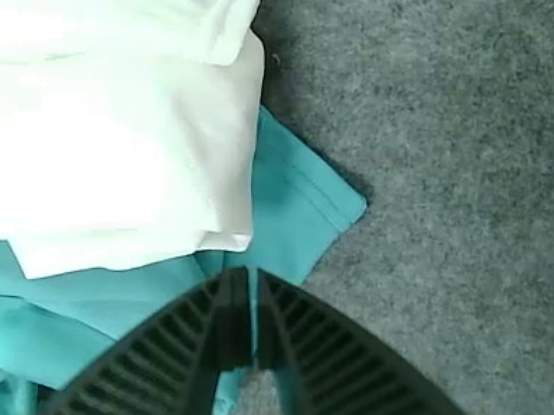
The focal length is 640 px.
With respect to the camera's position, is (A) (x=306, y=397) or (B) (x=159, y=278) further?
(B) (x=159, y=278)

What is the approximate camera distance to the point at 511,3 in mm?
256

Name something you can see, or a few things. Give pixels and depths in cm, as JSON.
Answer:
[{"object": "white shirt", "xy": [49, 110], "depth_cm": 20.3}]

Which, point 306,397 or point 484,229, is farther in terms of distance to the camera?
point 484,229

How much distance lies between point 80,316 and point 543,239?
0.610 feet

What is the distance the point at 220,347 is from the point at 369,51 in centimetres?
17.3

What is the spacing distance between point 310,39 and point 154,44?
3.11 inches

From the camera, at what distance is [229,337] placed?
0.399 feet

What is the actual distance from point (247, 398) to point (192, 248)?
0.097 metres

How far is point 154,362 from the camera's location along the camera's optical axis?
0.339ft

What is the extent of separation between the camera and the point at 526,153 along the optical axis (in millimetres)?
262

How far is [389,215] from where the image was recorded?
26.7 centimetres

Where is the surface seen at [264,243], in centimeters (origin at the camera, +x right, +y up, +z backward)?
(-0.5, -1.4, -25.8)

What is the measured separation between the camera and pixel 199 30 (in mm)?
208

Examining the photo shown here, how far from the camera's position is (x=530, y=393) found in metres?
0.274

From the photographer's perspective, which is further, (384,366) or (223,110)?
(223,110)

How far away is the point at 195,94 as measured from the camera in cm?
20.6

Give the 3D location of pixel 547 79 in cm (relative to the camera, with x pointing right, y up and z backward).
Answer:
(11.0, 5.2, -25.8)
